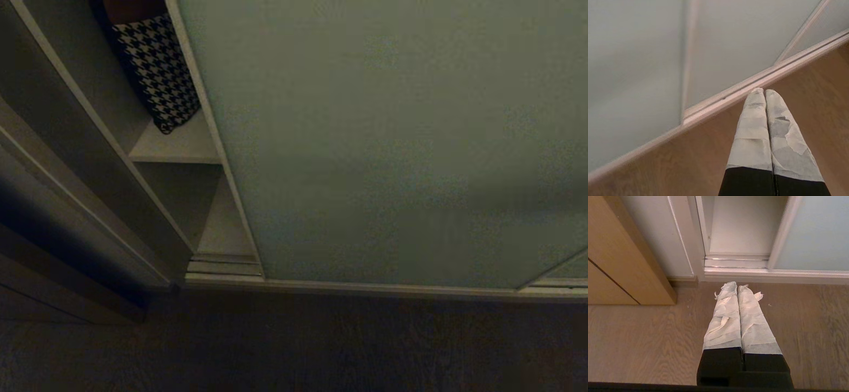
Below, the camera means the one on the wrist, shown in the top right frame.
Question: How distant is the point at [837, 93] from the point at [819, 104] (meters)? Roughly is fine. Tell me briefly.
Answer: From the point at [819, 104] to the point at [837, 93] it is 0.14 m.

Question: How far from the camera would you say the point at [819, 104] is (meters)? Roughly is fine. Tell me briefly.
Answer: The point at [819, 104] sits 1.10 m from the camera.

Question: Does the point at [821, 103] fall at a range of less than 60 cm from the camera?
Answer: no

